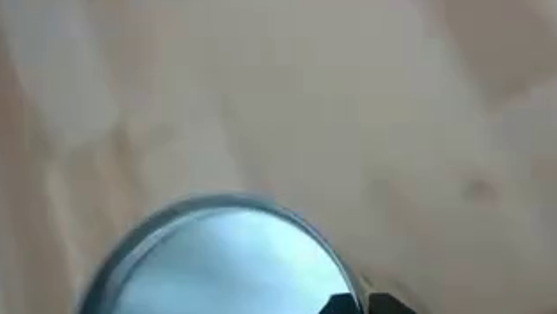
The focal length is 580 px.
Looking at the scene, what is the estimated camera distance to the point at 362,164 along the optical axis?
22.6 centimetres

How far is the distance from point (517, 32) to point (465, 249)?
0.09m

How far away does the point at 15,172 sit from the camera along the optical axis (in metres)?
0.28

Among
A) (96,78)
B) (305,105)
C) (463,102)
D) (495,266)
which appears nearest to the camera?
(495,266)

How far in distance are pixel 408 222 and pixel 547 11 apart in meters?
0.10

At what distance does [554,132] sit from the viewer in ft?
0.67

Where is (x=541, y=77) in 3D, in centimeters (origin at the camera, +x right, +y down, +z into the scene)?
(9.8, -3.0, 21.3)

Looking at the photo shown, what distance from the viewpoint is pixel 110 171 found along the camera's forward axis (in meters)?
0.27

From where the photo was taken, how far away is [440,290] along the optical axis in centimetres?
20.1

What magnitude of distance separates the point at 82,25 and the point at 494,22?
0.639 ft

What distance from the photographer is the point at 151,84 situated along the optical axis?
0.894 ft

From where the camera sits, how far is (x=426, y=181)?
215mm

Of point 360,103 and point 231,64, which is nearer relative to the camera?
point 360,103

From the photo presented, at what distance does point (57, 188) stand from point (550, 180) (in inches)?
8.36

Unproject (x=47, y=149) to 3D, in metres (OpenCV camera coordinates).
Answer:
(-0.110, -0.003, 0.281)

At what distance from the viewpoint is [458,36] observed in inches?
9.05

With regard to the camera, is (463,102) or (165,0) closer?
(463,102)
